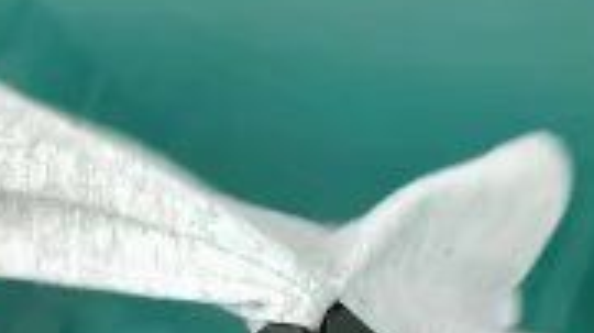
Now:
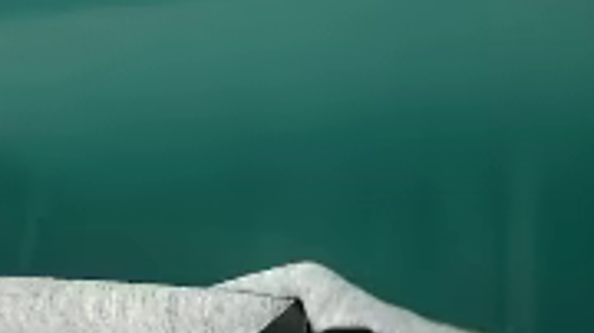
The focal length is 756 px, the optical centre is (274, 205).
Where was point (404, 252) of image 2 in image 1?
[592, 314]
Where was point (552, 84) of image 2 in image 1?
out of view
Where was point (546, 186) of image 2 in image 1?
out of view
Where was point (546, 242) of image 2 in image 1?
out of view
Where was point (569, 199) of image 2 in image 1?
out of view
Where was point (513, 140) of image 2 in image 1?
out of view
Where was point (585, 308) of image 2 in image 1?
out of view
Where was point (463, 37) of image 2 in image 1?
out of view
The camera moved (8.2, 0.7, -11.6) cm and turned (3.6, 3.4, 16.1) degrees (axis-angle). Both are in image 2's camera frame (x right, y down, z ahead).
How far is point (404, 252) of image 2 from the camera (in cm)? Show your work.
Same point in image 1: (592, 314)
Lens distortion: small
Corrected for the turn = (592, 314) rotated by (-3.6, -3.4, -16.1) degrees = (567, 274)
Parallax in x = 567 - 404 = 163 px
Pixels from centre = 567 - 274 = 293 px
Depth = (focal length · move right - pixels from centre · move ahead) / parallax = (756 · 8.2 - 293 · (-11.6)) / 163 = (6199.2 - (-3398.8)) / 163 = 9598 / 163 = 58.9 cm
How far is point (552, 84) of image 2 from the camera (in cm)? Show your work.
Same point in image 1: out of view, so can't triangulate
Estimated depth ≈ 59.0 cm
